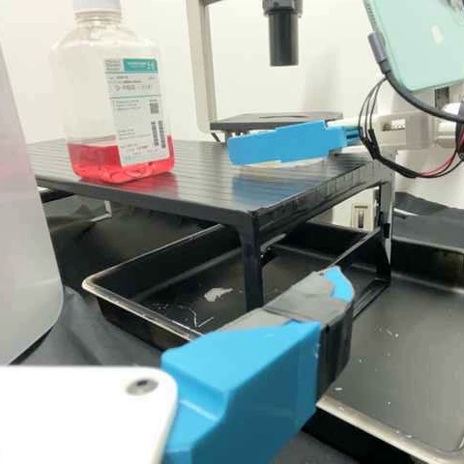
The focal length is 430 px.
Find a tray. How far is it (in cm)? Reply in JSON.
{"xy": [448, 337], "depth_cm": 38.5}
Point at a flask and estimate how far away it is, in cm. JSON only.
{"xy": [114, 96], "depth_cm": 35.6}
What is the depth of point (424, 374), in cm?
34.2
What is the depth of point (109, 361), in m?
0.370
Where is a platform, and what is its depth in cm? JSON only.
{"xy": [198, 179], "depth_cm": 37.0}
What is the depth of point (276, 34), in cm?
62.4
